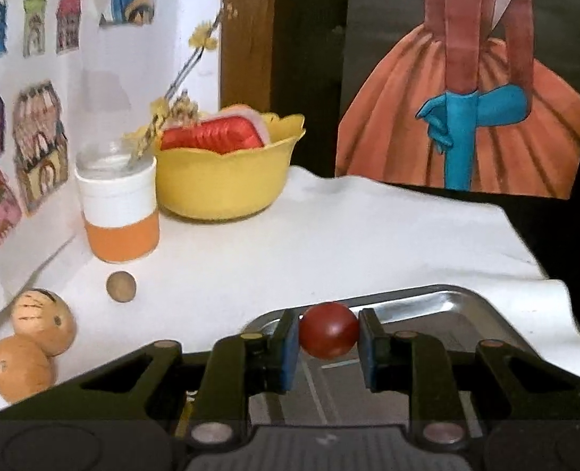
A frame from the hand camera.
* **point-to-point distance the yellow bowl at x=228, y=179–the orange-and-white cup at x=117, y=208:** 119mm
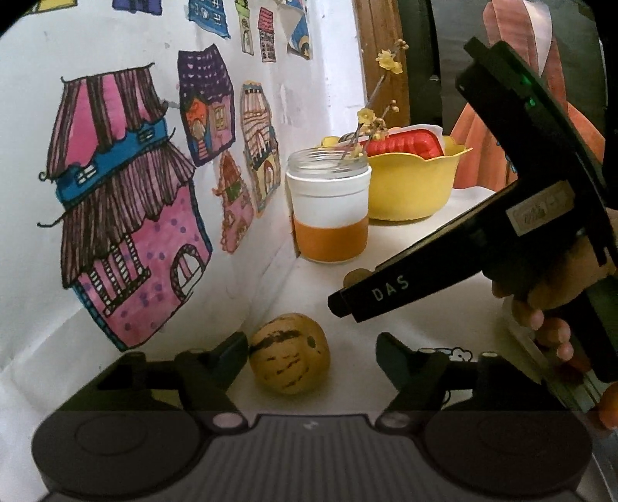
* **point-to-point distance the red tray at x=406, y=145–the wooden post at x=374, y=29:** 266mm
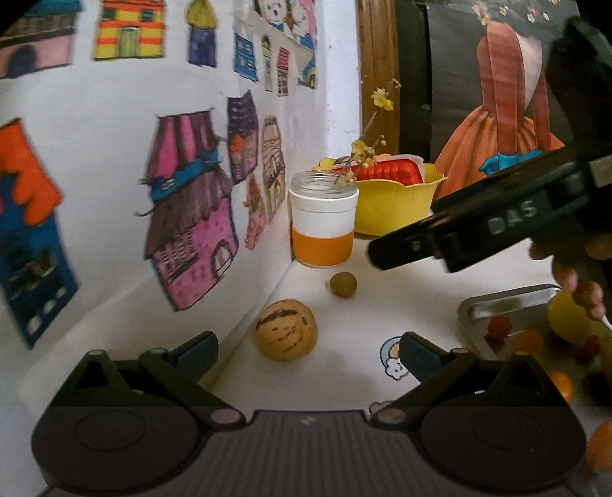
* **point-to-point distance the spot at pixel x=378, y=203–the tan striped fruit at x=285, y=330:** 239mm
